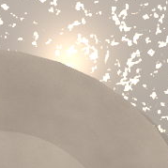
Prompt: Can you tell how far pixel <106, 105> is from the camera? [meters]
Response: Maybe 0.142 metres.

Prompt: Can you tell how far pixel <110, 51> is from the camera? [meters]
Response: Maybe 0.154 metres.

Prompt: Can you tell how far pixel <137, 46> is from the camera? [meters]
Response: Maybe 0.154 metres.

